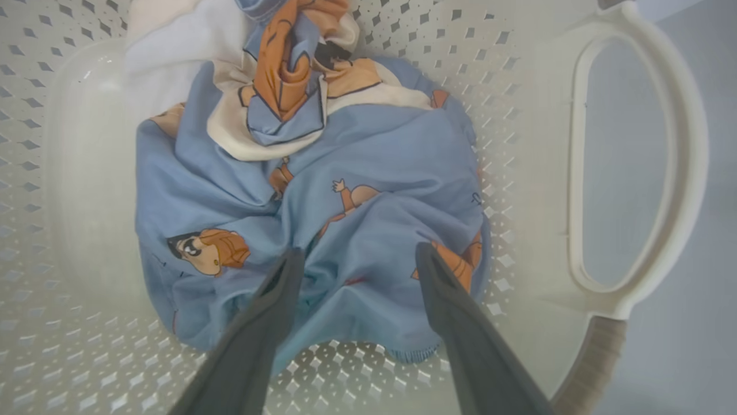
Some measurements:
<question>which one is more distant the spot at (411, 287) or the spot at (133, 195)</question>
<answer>the spot at (133, 195)</answer>
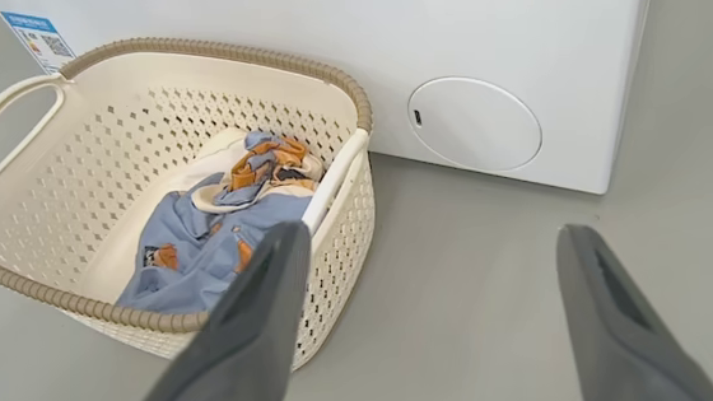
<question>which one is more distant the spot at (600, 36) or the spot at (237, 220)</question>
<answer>the spot at (237, 220)</answer>
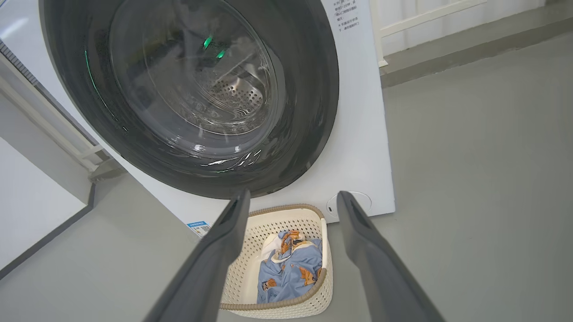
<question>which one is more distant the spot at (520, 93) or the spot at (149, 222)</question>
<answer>the spot at (149, 222)</answer>
